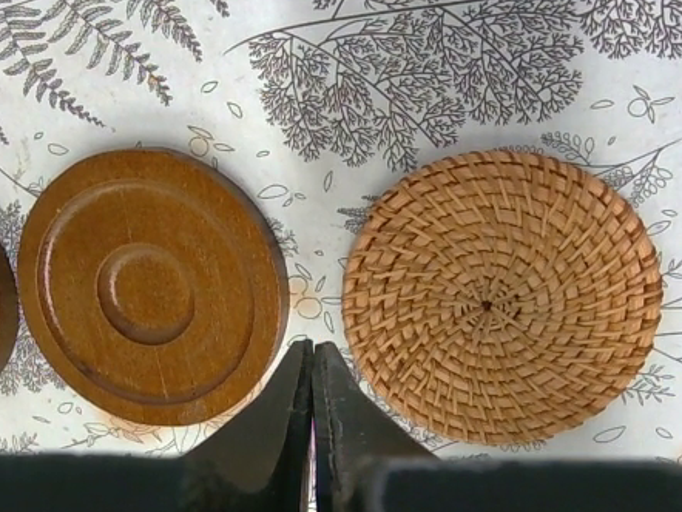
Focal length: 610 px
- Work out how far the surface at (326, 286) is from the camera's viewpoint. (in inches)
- About 8.9 in.
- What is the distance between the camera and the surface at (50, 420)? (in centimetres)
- I'd say 26.0 cm.
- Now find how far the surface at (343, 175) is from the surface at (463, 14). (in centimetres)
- About 6.5 cm apart.
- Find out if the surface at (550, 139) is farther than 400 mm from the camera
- no
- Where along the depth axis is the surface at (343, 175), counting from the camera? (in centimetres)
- 21.5 cm, roughly.
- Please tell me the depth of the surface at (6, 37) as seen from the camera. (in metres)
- I'd say 0.224 m.
